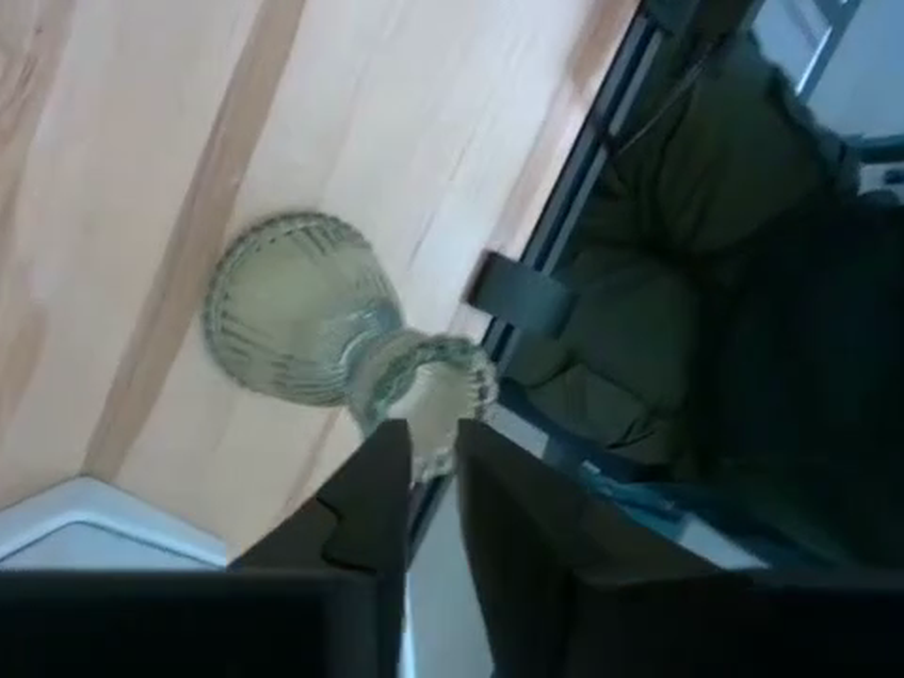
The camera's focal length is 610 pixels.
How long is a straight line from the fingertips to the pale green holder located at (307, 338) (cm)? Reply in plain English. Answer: The Euclidean distance from the gripper fingertips to the pale green holder located at (307, 338) is 8.8 centimetres.
